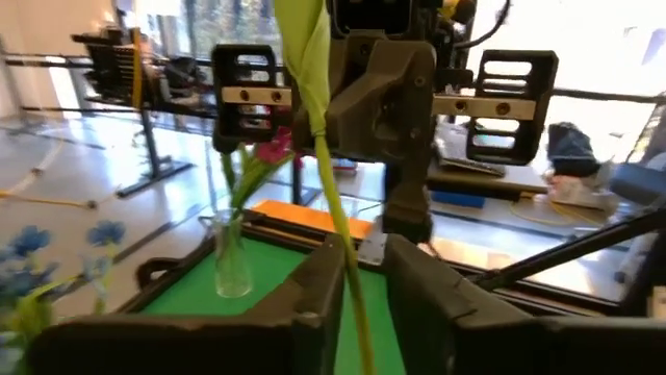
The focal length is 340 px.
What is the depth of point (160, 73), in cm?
220.6
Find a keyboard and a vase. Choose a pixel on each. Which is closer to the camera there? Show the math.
Keyboard: at (452, 150), depth ≈ 98.9 cm
Vase: at (232, 266), depth ≈ 54.7 cm
Compare the depths: 54.7 < 98.9
Closer to the camera: vase
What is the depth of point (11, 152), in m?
3.38
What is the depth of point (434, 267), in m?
0.08
